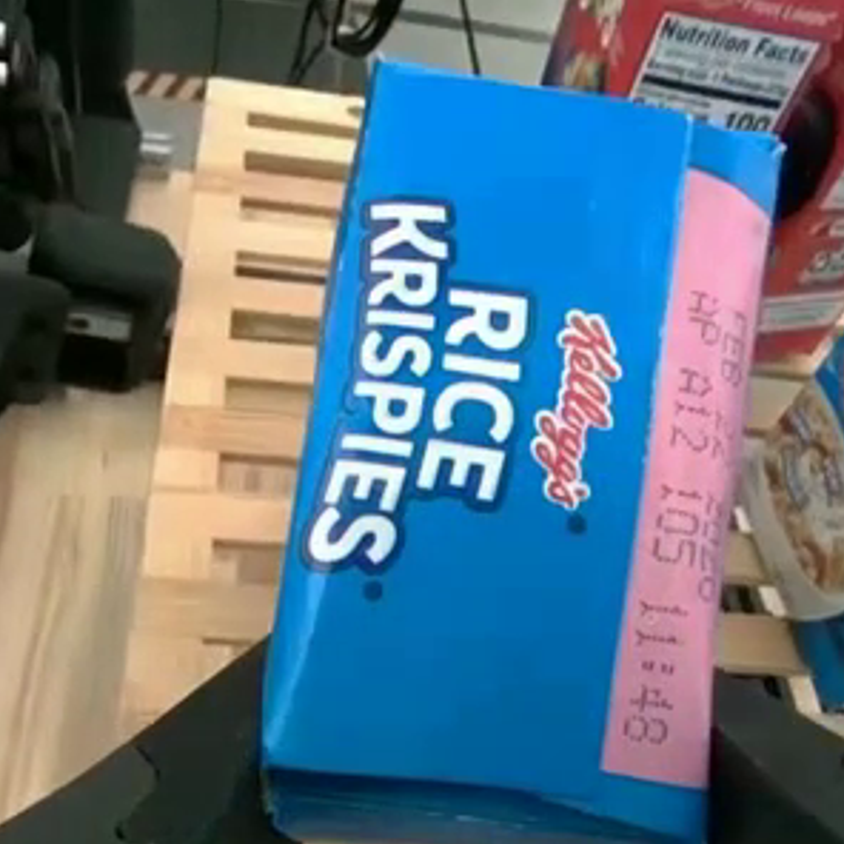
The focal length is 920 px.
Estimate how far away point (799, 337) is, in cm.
29.1
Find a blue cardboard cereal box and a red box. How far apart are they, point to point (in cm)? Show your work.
Blue cardboard cereal box: pixel (489, 665), depth ≈ 7.5 cm
Red box: pixel (711, 55), depth ≈ 20.0 cm
Offset in the image plane ≈ 13.1 cm
Depth offset = 20.0 − 7.5 = 12.5 cm
Total distance = √(offset in the image plane² + depth offset²) = √(13.1² + 12.5²) = 18.1 cm
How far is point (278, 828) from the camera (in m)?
0.083
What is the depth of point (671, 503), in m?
0.079
